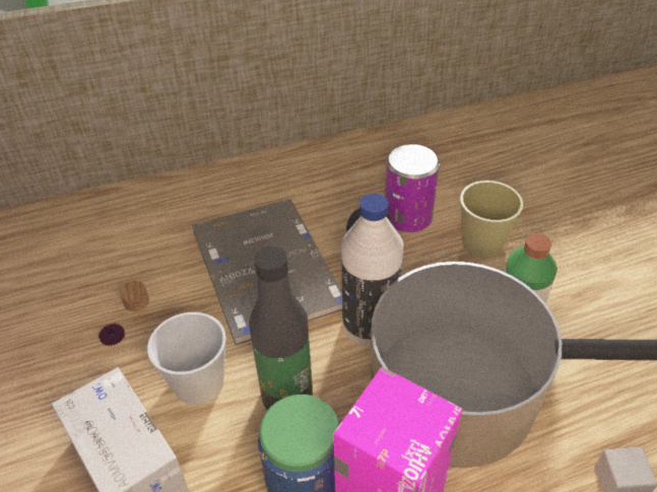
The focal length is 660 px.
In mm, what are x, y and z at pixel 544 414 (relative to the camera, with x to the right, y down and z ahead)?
(249, 194, 740)

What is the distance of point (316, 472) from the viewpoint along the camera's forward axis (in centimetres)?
58.6

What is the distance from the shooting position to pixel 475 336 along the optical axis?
2.676 feet

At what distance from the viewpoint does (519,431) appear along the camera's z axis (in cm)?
67.1

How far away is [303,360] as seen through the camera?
689 mm

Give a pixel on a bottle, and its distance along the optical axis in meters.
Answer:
(279, 332), 0.644 meters

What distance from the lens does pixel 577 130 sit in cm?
112.8

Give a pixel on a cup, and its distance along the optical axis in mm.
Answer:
(491, 207), 927 mm

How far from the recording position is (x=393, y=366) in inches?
30.99

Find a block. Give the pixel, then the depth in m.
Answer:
[625, 475], 0.643 m

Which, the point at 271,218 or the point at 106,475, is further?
the point at 271,218

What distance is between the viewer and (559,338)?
67.4 cm

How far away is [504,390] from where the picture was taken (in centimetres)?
76.0

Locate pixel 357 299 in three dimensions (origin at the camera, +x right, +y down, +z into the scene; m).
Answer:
(0.034, 0.062, 0.756)

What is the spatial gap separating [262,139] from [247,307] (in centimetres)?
35.5

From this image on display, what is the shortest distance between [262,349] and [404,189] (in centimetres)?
34.0

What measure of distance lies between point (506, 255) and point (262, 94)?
1.474 feet

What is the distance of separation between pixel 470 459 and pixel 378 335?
166 millimetres

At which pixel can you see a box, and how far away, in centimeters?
(120, 442), 65.0 centimeters

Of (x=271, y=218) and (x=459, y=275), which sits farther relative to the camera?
(x=271, y=218)

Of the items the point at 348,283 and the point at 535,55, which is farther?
the point at 535,55
